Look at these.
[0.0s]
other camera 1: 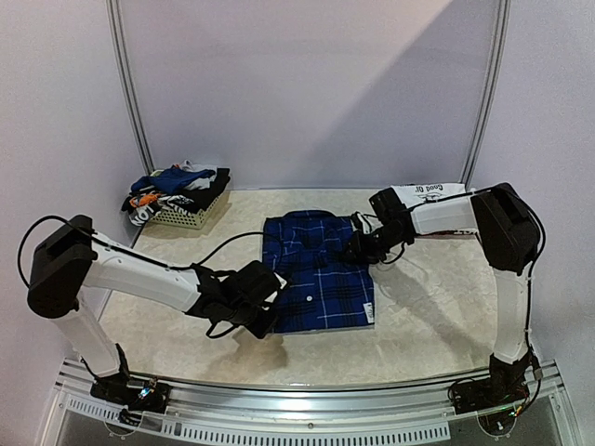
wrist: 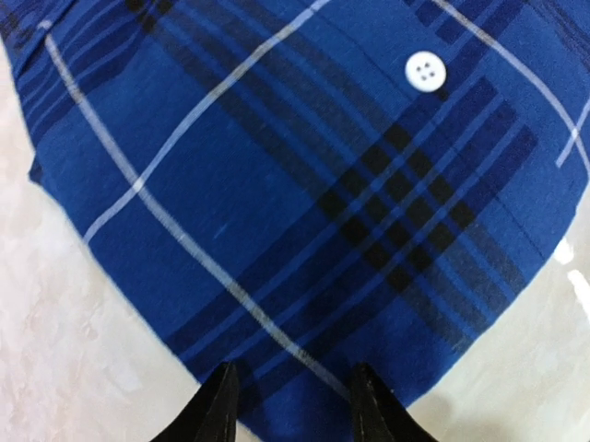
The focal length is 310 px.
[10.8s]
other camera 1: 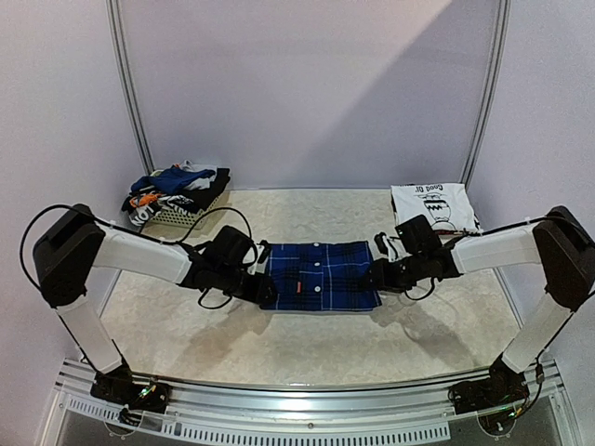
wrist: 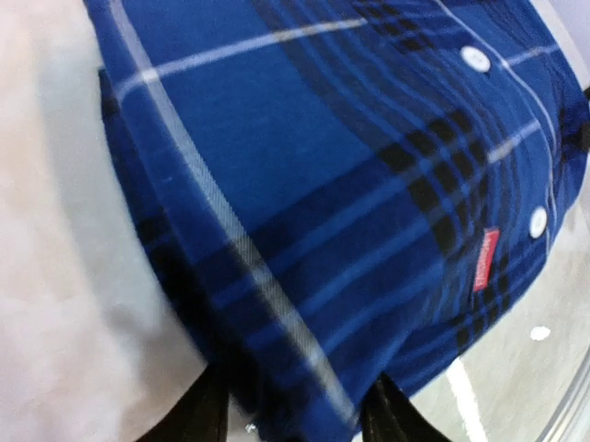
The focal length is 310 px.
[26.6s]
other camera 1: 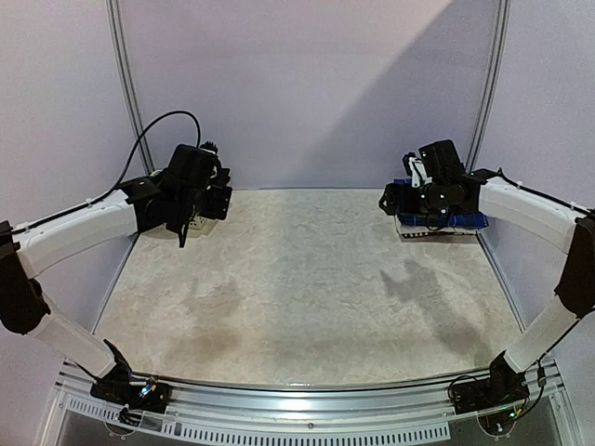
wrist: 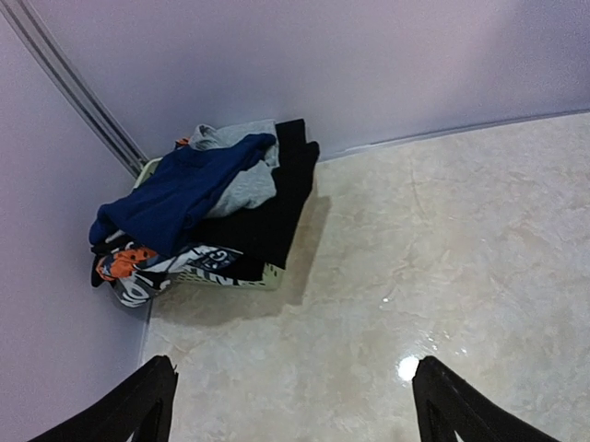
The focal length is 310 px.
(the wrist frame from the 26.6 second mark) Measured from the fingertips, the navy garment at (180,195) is 26.5 cm away.
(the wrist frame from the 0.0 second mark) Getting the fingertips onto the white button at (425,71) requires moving 3.8 cm to the right, 9.2 cm up and 2.8 cm forward.
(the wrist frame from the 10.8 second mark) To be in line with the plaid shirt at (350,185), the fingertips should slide 2.1 cm to the right.
